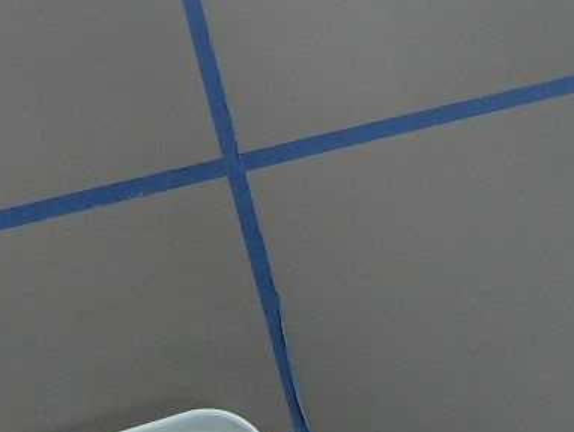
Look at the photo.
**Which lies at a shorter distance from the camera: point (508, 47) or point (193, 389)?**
point (193, 389)

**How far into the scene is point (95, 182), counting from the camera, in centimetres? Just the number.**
35.2

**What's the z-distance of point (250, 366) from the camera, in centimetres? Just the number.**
35.3

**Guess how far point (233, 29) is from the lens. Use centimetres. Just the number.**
37.5

